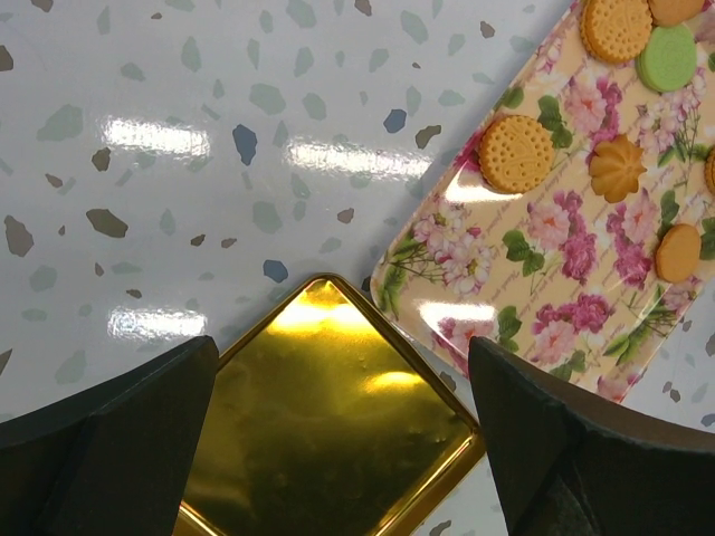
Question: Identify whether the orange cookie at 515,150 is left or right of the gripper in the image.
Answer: right

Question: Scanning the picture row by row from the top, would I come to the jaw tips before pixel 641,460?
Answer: yes

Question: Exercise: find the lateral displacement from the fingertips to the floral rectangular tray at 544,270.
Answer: right 5.2 inches

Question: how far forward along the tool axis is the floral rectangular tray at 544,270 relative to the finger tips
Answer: ~4.5 inches

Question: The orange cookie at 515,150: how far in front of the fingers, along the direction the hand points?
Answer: ~5.9 inches

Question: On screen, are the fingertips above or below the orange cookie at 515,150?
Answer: below

